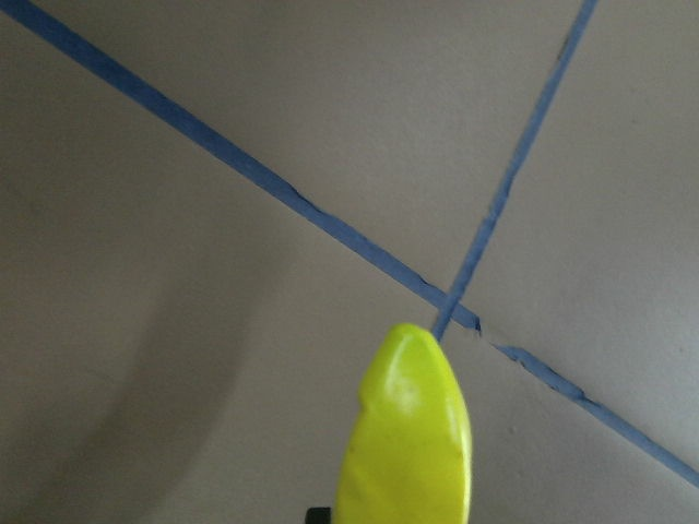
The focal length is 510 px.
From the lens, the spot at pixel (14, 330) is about 20.8 cm away.
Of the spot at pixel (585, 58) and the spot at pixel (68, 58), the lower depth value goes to the spot at pixel (68, 58).
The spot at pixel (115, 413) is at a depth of 22.4 cm.
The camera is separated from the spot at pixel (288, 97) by 25.2 cm.
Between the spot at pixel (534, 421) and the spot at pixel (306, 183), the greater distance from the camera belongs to the spot at pixel (534, 421).
